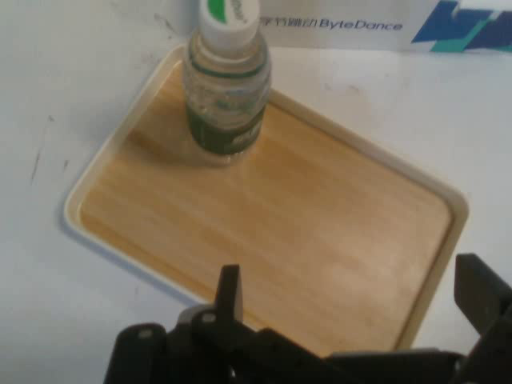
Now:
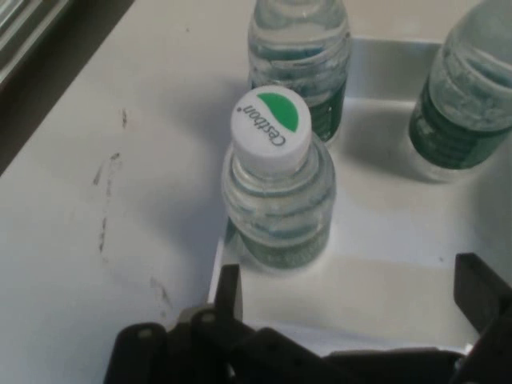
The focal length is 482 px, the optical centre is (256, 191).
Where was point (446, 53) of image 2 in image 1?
out of view
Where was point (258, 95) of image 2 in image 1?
out of view
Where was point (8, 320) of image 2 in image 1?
[39, 53]
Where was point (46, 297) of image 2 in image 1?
[69, 34]
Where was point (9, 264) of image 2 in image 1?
[29, 13]
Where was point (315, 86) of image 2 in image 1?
out of view
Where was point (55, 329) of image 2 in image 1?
[83, 55]
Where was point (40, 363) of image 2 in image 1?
[76, 80]
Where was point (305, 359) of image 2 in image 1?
on the gripper
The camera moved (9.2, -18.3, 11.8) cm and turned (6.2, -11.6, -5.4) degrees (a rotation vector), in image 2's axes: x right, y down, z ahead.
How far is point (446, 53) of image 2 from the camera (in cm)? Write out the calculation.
Match in image 1: out of view, so can't triangulate
Depth ≈ 27.2 cm
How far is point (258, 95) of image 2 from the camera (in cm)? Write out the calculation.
Match in image 1: out of view, so can't triangulate
Depth ≈ 19.1 cm
